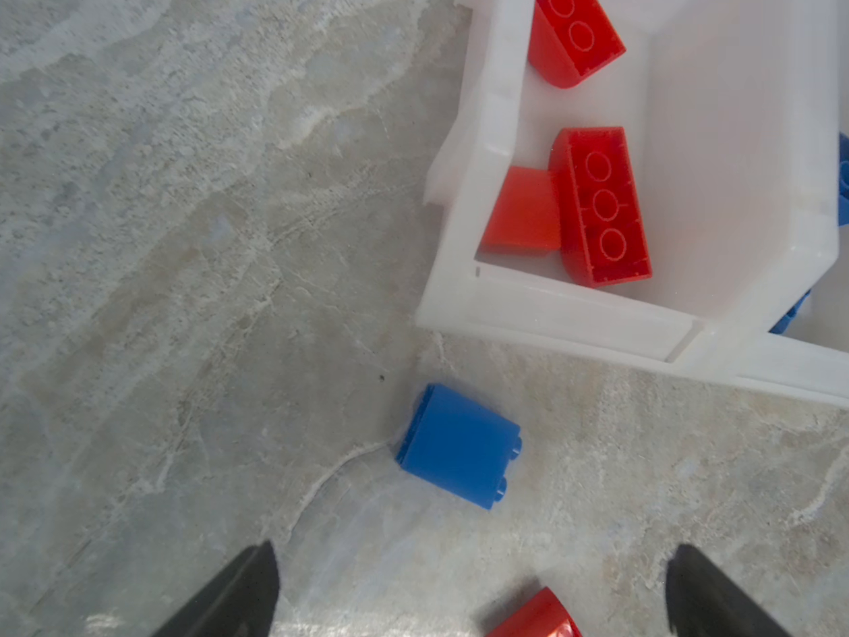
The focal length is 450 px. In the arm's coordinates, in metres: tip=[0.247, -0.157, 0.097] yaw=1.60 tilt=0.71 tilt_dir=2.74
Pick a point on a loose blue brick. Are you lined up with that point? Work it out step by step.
Loose blue brick: at (457, 445)
Where the gripper would land if it went straight down: (398, 482)
Error right in the picture ≈ 0.018 m
Error up in the picture ≈ 0.013 m
Picture right, in the arm's axes = (cos(yaw), sin(yaw)) = (cos(1.60), sin(1.60)) = (-0.029, 1.000)
Picture up, in the arm's axes = (-sin(yaw), cos(yaw)) = (-1.000, -0.029)
Move = error right × picture right + error up × picture up = 0.018 × (-0.029, 1.000) + 0.013 × (-1.000, -0.029) = (-0.014, 0.018) m
Goal = tip + move = (0.247, -0.157) + (-0.014, 0.018) = (0.233, -0.139) m
Length of the move = √((-0.014)² + 0.018²) = 0.023 m
Lined up (within 0.02 m)? 0.023 ≥ 0.02, so no
